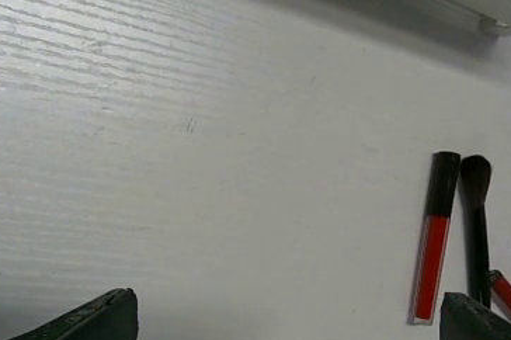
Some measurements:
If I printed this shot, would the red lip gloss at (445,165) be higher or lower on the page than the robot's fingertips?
higher
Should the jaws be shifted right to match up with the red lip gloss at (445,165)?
yes
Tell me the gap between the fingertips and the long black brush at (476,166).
0.229 m
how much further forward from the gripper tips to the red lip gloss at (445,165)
0.158 m
